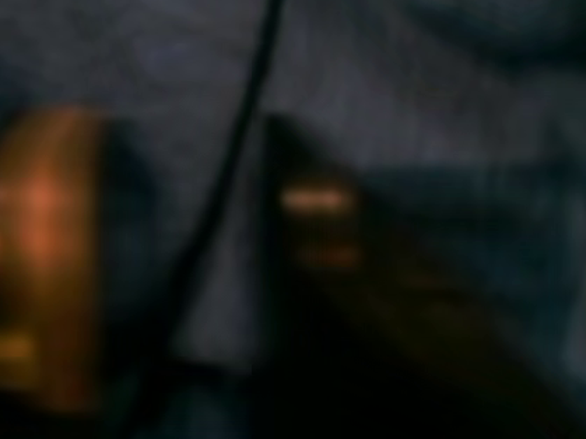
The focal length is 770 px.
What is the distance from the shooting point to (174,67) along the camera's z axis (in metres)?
0.105

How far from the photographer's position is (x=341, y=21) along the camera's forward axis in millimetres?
102

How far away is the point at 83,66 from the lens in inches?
4.16

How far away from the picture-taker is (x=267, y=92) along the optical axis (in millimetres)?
104

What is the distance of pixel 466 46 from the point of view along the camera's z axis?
102 millimetres

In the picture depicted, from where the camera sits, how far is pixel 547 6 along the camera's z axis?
0.322 ft

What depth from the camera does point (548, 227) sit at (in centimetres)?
10.3

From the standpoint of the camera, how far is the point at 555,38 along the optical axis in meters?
0.100

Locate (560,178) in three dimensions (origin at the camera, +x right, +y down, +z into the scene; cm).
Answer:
(3.2, -0.5, 10.2)

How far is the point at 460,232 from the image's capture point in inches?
4.10
